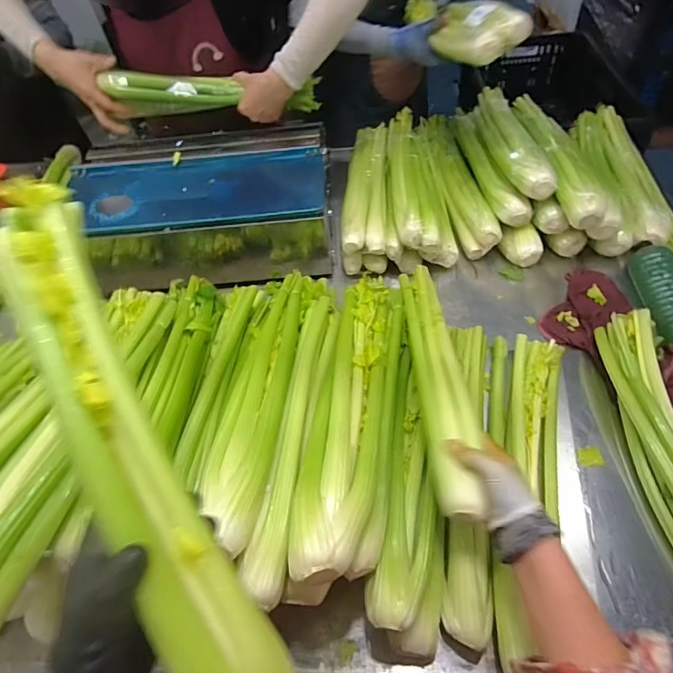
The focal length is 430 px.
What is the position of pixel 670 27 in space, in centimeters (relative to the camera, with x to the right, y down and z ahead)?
(143.2, -132.8, 175.9)

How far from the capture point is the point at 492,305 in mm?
768

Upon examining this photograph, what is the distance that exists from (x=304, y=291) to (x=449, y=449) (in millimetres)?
328

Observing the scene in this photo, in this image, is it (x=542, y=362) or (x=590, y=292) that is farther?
(x=590, y=292)

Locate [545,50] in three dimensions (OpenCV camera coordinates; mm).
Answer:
(683, -935, 1356)

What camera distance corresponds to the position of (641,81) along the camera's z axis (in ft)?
6.350

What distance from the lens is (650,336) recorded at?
0.620m

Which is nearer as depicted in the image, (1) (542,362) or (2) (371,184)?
(1) (542,362)

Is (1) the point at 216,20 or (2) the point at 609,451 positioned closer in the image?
(2) the point at 609,451

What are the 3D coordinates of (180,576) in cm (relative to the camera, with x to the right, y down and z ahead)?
(-10.1, 15.6, 28.6)

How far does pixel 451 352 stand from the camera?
593 millimetres

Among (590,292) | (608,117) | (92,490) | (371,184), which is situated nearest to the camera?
(92,490)

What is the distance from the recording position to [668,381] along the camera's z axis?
619 mm

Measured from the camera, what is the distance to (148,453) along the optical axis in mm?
307

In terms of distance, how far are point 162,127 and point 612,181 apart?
948 mm

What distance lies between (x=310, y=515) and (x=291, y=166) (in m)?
0.630

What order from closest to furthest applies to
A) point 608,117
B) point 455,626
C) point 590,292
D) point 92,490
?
point 92,490, point 455,626, point 590,292, point 608,117

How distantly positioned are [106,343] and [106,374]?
0.078 feet

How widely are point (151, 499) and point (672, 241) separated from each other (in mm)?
923

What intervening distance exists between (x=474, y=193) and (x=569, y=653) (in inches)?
29.27

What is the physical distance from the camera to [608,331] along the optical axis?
655 mm

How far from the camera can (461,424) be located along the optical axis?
50.7cm

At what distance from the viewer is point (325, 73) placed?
3.364ft
